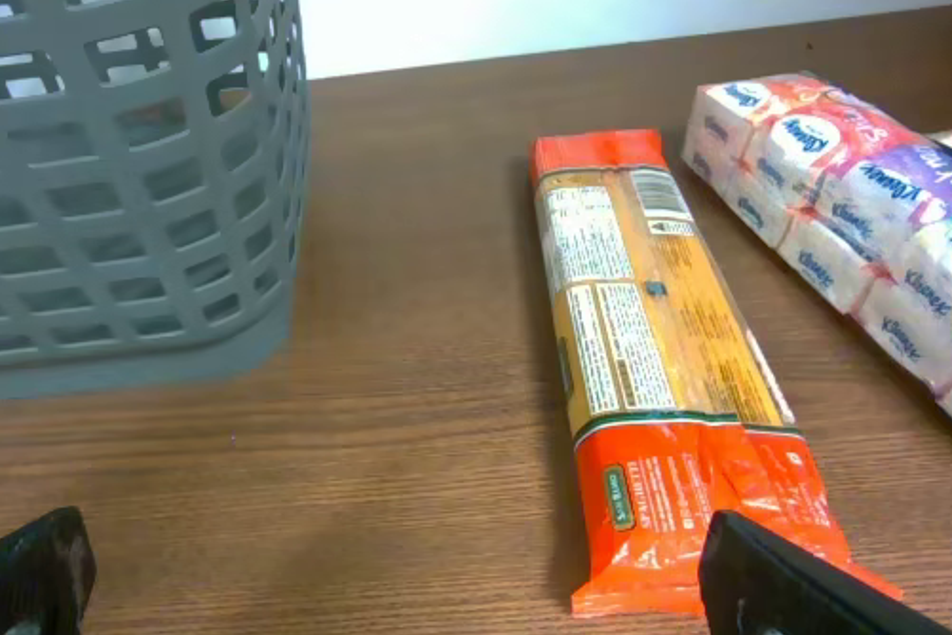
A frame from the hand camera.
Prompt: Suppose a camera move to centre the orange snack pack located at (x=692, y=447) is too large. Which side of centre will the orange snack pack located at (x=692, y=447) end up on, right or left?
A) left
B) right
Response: A

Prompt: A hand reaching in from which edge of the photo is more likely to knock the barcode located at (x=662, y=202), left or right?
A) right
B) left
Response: A

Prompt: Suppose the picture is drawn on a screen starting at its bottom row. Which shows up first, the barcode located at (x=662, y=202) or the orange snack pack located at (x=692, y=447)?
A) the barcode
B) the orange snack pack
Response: B

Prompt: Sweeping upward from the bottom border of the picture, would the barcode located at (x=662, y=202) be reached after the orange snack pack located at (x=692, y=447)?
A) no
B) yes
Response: B

